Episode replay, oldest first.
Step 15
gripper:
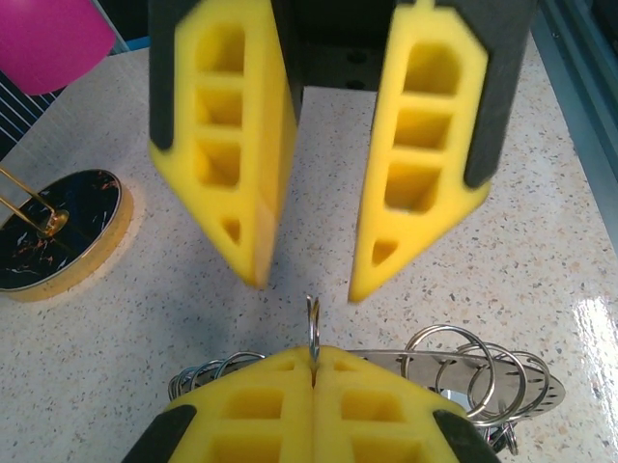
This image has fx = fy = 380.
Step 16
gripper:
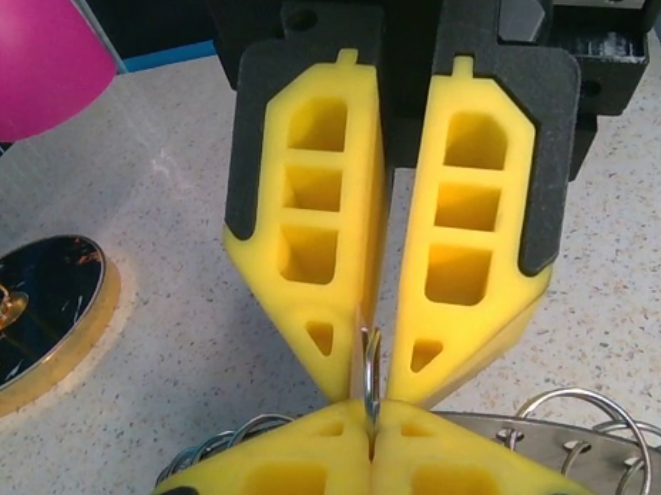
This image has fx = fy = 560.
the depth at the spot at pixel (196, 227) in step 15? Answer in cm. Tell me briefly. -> Approximately 35 centimetres.
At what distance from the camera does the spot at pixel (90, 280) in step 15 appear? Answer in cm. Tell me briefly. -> Looks like 34 centimetres.
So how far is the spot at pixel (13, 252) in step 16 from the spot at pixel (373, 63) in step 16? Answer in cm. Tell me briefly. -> Around 45 centimetres.
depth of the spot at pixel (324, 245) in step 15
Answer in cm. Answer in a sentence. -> I'd say 29 centimetres.
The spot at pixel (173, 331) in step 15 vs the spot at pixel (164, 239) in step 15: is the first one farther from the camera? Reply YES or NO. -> NO
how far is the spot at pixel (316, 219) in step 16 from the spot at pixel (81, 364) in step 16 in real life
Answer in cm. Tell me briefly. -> Around 33 centimetres.
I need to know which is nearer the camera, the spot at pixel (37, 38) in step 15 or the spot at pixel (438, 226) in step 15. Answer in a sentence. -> The spot at pixel (438, 226) in step 15 is closest.
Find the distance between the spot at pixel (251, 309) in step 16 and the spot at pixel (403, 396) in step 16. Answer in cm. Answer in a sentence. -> I'd say 27 centimetres.
